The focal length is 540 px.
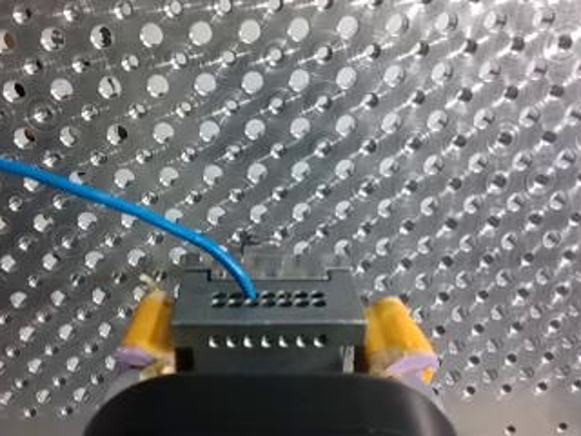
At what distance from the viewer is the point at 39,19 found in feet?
0.71

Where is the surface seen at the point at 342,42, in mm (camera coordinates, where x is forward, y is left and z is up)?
(230, -21, 72)

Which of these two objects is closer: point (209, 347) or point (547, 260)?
point (209, 347)

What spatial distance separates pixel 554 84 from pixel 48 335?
0.27m

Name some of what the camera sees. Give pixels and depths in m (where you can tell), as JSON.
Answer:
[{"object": "blue cable", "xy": [62, 188]}, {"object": "perforated table", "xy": [467, 137], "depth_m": 0.249}, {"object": "connector", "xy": [265, 322], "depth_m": 0.110}]

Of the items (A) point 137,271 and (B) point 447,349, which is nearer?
(A) point 137,271

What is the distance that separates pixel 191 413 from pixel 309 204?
0.18 meters

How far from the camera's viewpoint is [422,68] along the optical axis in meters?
0.24

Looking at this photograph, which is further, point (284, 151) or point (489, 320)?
point (489, 320)

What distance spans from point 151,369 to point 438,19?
0.19 metres

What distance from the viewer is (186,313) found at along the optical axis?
0.365 feet

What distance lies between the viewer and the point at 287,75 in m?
0.23

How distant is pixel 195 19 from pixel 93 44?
0.04 meters

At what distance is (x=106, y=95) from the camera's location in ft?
0.76

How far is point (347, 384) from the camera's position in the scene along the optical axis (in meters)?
0.09

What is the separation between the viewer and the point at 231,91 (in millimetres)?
234

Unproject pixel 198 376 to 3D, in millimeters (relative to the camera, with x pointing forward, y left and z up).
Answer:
(85, 15, -25)

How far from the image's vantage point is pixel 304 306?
116mm
